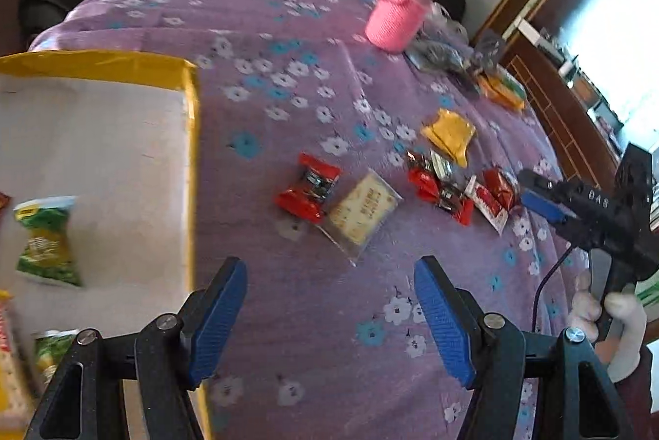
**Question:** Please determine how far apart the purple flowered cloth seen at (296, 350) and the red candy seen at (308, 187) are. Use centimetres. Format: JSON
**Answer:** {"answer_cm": 12.0}

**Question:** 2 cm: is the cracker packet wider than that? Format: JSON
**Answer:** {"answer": true}

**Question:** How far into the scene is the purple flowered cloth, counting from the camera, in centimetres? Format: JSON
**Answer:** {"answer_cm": 17.3}

